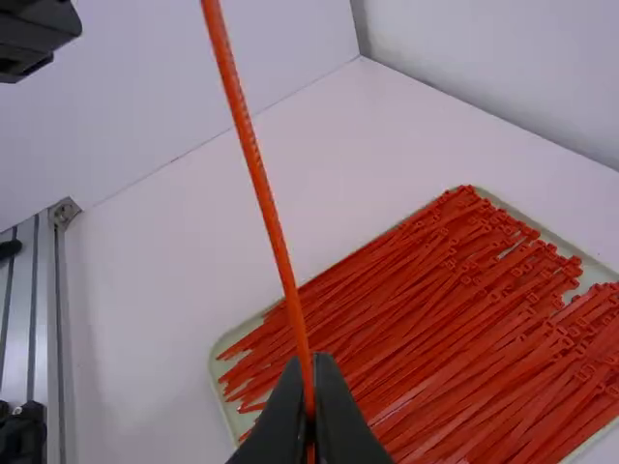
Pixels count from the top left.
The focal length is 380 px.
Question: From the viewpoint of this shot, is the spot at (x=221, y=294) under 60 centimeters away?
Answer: Yes

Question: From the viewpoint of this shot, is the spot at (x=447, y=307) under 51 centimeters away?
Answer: Yes

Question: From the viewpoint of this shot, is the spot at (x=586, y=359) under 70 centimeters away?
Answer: Yes

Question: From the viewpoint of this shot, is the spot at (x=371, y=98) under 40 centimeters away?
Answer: No

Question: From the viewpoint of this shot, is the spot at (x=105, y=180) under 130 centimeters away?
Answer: Yes

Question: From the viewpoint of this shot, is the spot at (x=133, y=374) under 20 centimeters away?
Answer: No

